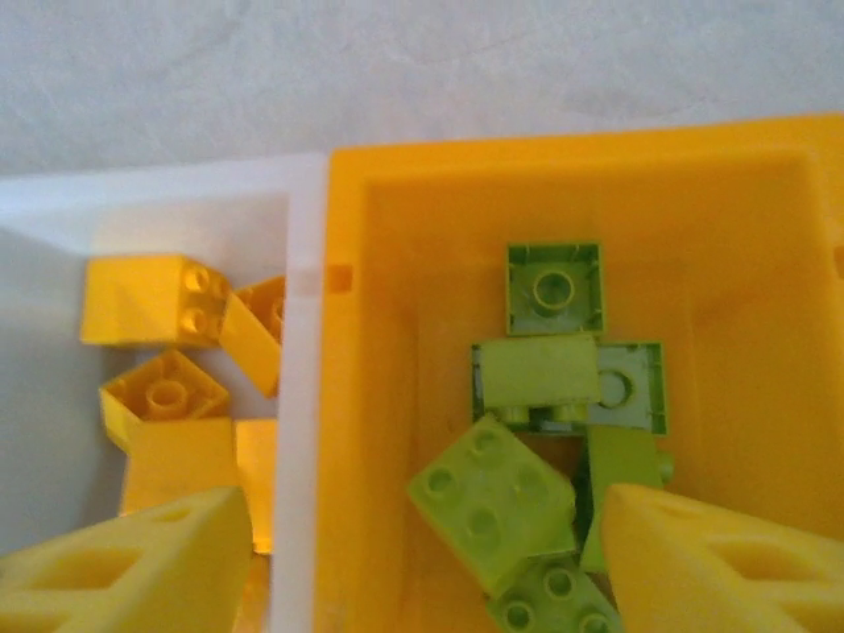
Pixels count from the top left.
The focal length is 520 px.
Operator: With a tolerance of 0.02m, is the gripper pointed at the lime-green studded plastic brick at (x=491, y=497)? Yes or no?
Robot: no
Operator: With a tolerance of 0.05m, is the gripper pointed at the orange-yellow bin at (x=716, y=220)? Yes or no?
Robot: no
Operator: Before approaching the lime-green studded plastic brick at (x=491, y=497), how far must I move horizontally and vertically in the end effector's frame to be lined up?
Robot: To center the lime-green studded plastic brick at (x=491, y=497) on the tool axis, the gripper moves 1.9cm to the right and 3.3cm down.
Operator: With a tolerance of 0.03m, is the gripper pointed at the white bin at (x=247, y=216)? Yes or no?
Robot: no
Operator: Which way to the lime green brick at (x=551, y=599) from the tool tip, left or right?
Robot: In this image, the lime green brick at (x=551, y=599) sits on the gripper's right.
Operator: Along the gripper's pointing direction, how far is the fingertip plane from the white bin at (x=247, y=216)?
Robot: The forward offset of the white bin at (x=247, y=216) from the gripper's fingertips along the gripper's pointing direction is 7.9cm.
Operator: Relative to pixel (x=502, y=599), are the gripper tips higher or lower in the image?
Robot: In the image, the gripper tips appear higher than pixel (x=502, y=599).
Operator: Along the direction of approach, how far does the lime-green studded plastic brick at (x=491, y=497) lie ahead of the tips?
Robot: The lime-green studded plastic brick at (x=491, y=497) lies ahead of the gripper tips, along the gripper axis, by 3.7cm.
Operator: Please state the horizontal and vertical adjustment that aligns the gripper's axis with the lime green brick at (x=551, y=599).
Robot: Aligning the claw with the lime green brick at (x=551, y=599) in the gripper's own frame takes 4.0cm to the right and 7.3cm down.
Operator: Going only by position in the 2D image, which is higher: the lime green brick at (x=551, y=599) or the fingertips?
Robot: The fingertips are higher in the 2D image.
